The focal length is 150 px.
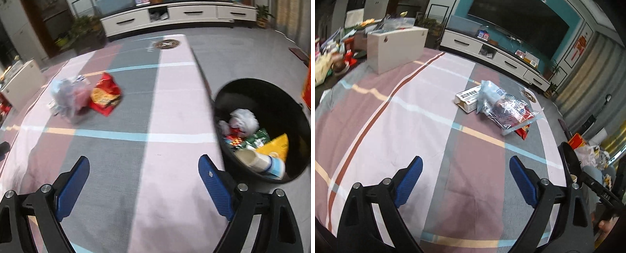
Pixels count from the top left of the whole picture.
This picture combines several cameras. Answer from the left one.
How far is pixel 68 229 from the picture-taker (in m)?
0.161

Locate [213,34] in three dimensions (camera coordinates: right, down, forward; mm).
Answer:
(685, -1026, 1364)

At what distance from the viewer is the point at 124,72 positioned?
372 millimetres

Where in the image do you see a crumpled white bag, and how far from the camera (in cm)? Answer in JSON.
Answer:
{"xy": [244, 118], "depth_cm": 30.7}

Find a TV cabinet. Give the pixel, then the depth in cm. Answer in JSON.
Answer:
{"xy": [179, 15], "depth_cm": 140.1}

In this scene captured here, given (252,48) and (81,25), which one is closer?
(252,48)

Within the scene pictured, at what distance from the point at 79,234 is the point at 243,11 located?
229.6 centimetres

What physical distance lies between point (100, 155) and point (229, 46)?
1.474m

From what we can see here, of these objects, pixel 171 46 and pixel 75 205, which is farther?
pixel 171 46

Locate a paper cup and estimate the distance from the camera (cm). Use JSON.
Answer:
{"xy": [261, 159], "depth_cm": 15.8}

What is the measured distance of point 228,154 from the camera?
0.185 metres

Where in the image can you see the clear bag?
(70, 98)

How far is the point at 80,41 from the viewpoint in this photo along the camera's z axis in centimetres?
147.0

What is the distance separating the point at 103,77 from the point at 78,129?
128 mm

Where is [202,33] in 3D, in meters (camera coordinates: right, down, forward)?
(0.562, -1.046, 1.405)

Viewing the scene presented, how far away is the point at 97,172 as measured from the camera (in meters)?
0.218

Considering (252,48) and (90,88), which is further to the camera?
(252,48)

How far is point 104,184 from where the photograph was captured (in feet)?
0.669

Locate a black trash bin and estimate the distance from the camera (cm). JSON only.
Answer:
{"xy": [256, 90], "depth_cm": 27.3}

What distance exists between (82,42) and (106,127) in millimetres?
1793

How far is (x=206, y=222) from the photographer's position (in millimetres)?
151

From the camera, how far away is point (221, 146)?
0.201 m
